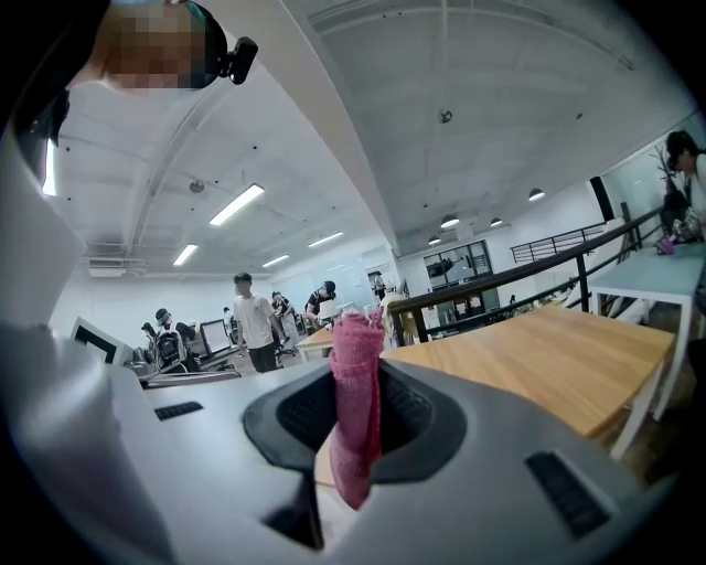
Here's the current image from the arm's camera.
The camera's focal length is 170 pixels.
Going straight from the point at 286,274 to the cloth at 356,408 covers 7.0 metres.
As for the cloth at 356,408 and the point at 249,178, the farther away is the point at 249,178.
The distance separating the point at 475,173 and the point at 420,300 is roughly 5.0 metres.
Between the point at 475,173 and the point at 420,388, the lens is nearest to the point at 420,388.
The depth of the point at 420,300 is 1.0 metres.
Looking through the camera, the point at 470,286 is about 0.9 metres away.
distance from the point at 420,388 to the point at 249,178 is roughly 3.8 metres
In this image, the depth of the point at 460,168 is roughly 3.4 metres.
